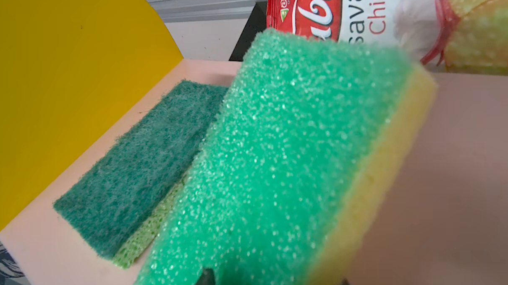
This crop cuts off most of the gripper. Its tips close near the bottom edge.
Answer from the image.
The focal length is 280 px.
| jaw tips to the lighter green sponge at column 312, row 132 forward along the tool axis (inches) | 0.6 |
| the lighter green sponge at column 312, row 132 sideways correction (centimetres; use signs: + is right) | 1.4 |
